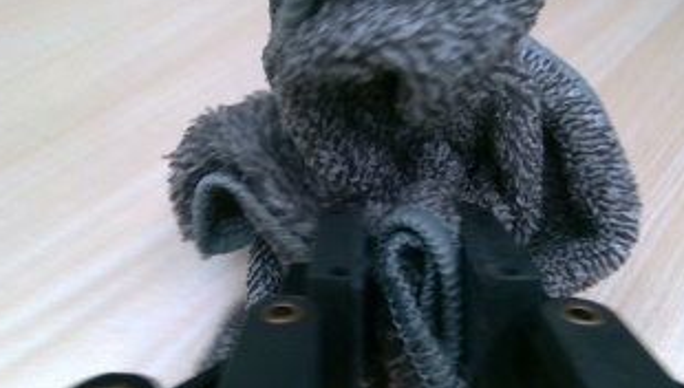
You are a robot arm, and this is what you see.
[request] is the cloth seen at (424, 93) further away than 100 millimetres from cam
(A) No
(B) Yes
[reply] (A)
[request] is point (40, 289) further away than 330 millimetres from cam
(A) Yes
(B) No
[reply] (B)
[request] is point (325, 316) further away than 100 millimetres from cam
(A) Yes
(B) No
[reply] (B)
